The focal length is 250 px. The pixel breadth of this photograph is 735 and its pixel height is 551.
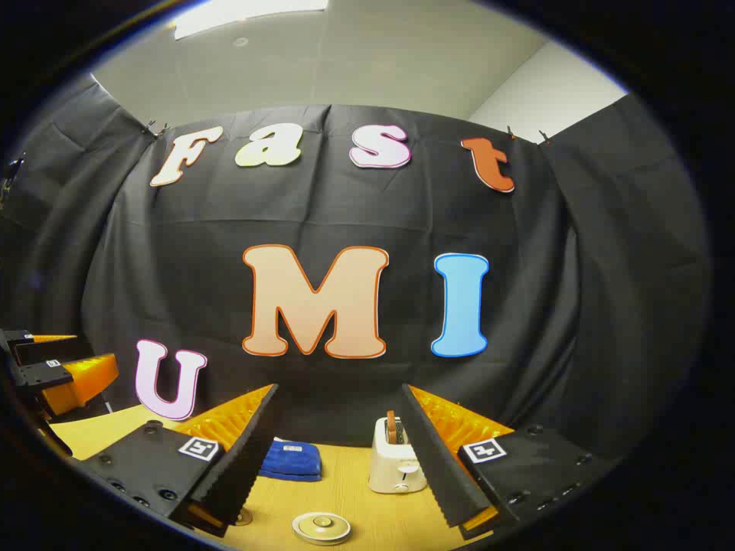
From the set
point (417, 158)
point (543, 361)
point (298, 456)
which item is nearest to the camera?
point (298, 456)

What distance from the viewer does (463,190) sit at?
2.289 ft

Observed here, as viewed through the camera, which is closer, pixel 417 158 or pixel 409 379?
pixel 409 379

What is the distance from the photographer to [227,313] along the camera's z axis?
567 millimetres

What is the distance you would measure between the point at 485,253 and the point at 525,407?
541 millimetres

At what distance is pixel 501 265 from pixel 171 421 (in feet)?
3.707

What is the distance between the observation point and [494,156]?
0.758 meters

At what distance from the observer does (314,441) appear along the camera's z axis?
531 mm

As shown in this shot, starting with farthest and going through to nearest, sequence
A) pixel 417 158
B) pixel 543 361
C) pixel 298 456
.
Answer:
pixel 417 158 → pixel 543 361 → pixel 298 456

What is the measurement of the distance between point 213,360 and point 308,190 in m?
0.612

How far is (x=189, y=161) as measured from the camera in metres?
0.641

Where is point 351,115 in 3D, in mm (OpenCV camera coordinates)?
(-47, -734, 792)

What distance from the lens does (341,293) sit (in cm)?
58.9

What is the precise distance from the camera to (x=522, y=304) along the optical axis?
0.602 metres

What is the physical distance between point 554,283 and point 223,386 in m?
1.055

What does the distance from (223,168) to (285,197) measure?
29.0 cm

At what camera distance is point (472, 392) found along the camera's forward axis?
542 millimetres

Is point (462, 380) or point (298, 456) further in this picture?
point (462, 380)

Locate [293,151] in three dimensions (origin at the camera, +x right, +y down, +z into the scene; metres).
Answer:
(-0.236, -0.474, 0.697)

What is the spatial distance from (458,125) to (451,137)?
126 mm

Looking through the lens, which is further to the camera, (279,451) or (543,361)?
(543,361)

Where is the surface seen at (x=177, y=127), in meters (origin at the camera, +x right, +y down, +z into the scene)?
(-0.829, -0.778, 0.645)

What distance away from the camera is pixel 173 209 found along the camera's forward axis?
0.565 meters
